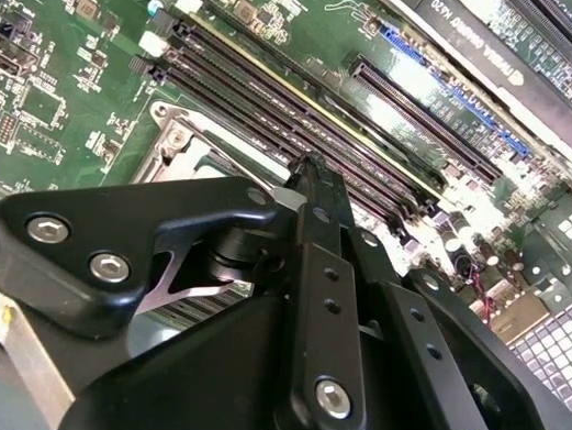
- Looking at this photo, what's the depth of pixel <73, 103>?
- 19.8 centimeters.
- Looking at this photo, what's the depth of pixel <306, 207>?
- 12.4 centimeters.
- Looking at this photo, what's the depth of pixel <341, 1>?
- 17.7 centimeters.
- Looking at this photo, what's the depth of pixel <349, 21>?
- 18.1 centimeters.
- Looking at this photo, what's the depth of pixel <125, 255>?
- 7.8 centimeters.
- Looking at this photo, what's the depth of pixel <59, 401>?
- 6.4 centimeters.
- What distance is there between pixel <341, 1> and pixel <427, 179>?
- 8.5 centimeters.
